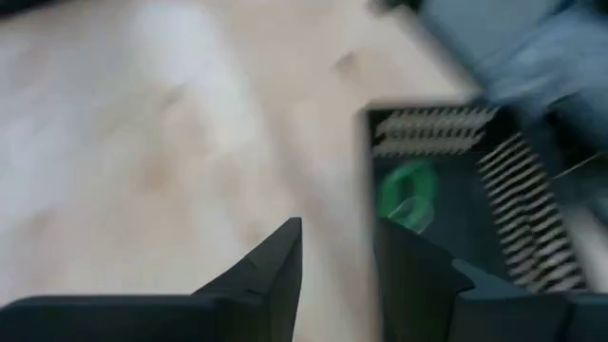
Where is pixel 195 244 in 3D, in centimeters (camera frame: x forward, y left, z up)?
(23.2, 8.4, -5.3)

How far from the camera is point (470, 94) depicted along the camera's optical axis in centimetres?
27.3

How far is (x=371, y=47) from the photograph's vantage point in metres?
0.31

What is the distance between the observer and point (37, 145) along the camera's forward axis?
28.3 centimetres

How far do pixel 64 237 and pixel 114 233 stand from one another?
0.04 m

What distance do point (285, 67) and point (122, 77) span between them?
169mm

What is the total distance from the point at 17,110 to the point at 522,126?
0.44 meters

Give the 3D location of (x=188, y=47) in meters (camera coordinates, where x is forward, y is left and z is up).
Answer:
(0.326, 0.126, 0.134)

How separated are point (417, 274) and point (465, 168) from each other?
0.640 feet

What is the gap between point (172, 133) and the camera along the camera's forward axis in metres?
0.28

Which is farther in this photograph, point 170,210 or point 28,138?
point 28,138

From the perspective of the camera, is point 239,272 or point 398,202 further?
point 398,202

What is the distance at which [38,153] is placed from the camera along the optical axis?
279 mm

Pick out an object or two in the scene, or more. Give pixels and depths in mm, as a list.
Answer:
- basket (465,204): 226 mm

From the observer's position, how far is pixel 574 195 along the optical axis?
22.4 cm

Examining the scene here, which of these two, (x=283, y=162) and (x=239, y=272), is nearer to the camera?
(x=239, y=272)

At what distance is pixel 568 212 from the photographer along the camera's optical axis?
0.574 ft

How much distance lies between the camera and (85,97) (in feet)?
1.00
